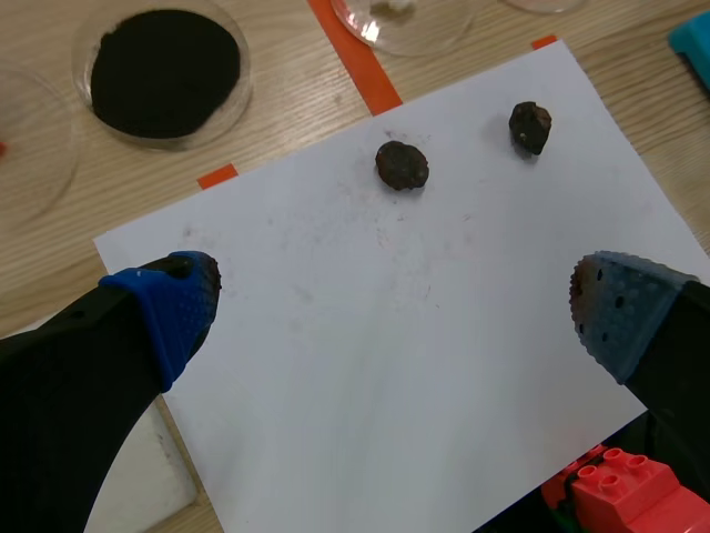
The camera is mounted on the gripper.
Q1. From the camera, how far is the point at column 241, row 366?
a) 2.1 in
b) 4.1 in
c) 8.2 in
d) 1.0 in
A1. c

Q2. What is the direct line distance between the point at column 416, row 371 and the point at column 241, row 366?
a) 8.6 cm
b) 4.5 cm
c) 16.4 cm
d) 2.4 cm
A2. a

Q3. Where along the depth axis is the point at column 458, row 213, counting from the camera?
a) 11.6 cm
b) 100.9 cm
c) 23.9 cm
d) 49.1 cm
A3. c

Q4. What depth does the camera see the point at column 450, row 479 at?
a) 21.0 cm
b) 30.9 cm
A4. a

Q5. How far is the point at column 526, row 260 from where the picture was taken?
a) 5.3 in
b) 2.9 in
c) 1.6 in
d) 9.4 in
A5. d

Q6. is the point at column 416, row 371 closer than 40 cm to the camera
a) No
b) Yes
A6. b

